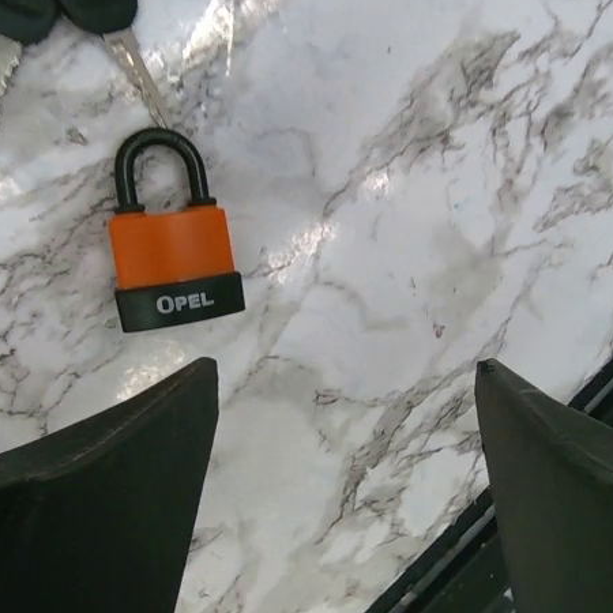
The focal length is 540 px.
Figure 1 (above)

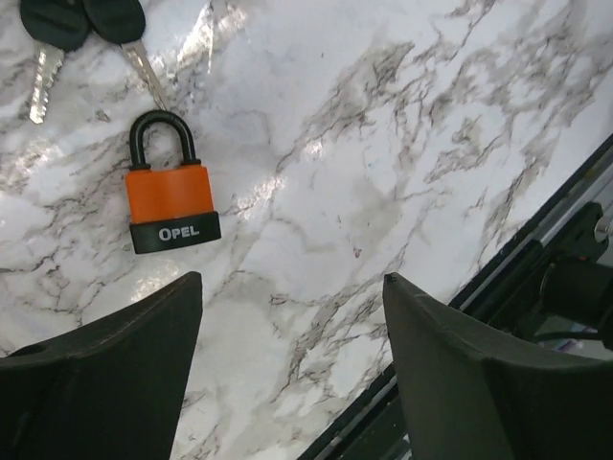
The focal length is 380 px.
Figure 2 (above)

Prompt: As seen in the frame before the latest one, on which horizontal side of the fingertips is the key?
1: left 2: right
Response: 1

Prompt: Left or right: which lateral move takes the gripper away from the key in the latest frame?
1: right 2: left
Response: 1

